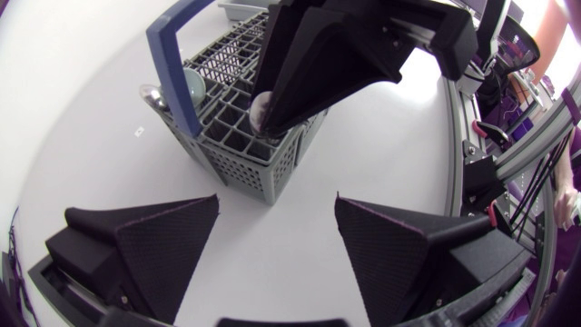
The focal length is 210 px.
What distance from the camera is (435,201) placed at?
24.1 cm

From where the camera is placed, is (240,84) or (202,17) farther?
(202,17)

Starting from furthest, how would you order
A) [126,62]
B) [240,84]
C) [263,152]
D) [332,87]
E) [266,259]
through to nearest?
1. [126,62]
2. [266,259]
3. [240,84]
4. [263,152]
5. [332,87]

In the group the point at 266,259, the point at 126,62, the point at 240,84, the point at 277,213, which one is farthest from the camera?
the point at 126,62

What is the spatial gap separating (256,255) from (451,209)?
0.279 m

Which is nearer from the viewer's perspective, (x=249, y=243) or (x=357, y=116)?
(x=249, y=243)

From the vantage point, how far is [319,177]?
262 millimetres

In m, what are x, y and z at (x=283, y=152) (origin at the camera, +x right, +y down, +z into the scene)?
(0.001, 0.003, 0.148)

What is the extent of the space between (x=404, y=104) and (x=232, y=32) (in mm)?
320

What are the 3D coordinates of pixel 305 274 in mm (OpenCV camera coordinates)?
(27, 144, 202)

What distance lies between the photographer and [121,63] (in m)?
0.412

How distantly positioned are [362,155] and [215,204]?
233 mm

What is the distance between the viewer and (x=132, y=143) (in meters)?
0.284

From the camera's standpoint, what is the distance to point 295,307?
0.595ft

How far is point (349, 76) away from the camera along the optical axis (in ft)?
0.324

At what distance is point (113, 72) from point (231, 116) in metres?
0.507

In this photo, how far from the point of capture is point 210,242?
0.714 ft

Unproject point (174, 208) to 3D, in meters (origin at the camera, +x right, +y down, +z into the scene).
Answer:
(-0.039, 0.022, 0.065)

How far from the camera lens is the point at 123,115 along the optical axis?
0.314 metres

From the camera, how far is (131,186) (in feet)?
0.808

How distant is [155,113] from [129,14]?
1.464ft

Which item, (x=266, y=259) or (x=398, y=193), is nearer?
(x=266, y=259)

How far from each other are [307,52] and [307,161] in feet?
0.665
